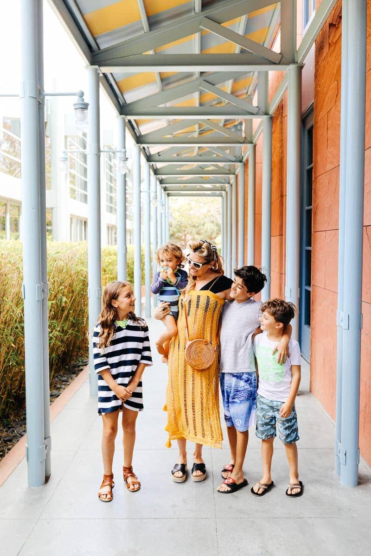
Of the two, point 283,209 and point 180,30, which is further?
point 283,209

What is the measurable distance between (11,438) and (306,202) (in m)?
4.66

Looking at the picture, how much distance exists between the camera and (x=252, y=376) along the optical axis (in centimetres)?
300

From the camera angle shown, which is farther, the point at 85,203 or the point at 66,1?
the point at 85,203

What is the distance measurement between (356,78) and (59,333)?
3.92 metres

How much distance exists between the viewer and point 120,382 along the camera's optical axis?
296 centimetres

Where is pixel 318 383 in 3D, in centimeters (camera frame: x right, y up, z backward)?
(131, -104, -483)

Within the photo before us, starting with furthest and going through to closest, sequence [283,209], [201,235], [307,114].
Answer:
1. [201,235]
2. [283,209]
3. [307,114]

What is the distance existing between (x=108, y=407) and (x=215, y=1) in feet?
14.5

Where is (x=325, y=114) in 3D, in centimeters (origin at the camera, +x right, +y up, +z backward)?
(133, 155, -463)

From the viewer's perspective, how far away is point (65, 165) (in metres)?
7.90

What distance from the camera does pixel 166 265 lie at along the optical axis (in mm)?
3590

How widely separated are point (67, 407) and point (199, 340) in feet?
7.78

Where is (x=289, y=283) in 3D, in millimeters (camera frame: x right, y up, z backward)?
(1087, -56, -5117)

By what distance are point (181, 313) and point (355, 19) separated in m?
2.08

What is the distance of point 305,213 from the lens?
665 cm

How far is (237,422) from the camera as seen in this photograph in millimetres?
3000

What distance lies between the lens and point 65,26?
4.28m

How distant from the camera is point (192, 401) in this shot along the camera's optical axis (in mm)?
3082

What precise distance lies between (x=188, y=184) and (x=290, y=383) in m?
14.2

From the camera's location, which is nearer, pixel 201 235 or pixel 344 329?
pixel 344 329

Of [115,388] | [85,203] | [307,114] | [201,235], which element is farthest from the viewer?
[201,235]

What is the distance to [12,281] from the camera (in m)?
4.43
